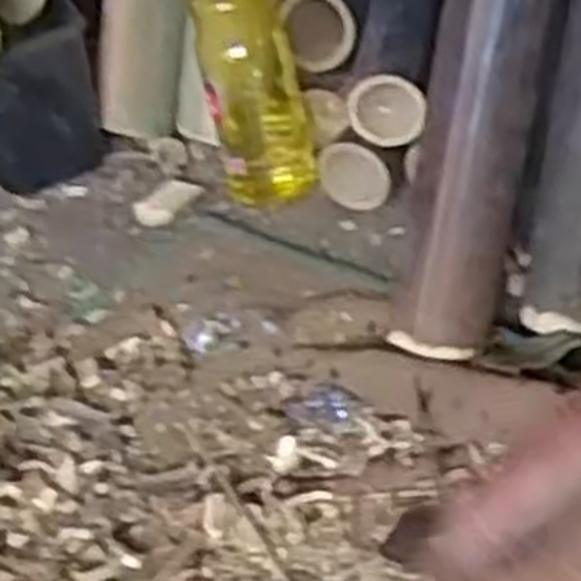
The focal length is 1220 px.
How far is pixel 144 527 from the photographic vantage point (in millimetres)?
702

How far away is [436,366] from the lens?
75.6 centimetres

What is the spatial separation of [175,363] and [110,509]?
0.129 m

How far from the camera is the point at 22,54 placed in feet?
3.053

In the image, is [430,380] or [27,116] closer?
[430,380]

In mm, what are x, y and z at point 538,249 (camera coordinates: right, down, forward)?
(157, -26, 771)

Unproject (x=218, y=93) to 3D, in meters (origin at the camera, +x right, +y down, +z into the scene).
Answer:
(-0.050, -0.140, 0.908)

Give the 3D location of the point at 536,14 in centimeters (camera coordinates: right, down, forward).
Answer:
(14.2, -15.8, 71.5)

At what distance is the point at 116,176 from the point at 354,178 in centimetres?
20.2

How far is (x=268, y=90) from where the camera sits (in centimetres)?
92.7

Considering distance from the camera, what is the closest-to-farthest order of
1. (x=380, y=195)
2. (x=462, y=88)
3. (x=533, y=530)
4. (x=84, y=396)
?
(x=533, y=530) → (x=462, y=88) → (x=84, y=396) → (x=380, y=195)

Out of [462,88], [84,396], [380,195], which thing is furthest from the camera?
[380,195]

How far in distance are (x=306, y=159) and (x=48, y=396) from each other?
294mm

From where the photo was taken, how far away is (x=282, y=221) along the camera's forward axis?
3.065 feet

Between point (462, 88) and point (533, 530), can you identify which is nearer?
point (533, 530)

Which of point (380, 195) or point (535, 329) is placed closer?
point (535, 329)

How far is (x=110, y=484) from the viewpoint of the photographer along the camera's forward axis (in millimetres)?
734

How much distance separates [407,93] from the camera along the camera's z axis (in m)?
0.857

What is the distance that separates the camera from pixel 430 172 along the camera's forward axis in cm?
76.0

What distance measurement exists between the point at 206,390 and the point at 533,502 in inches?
20.85

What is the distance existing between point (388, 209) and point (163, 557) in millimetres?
339

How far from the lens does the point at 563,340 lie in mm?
769

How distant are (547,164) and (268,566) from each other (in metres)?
0.289
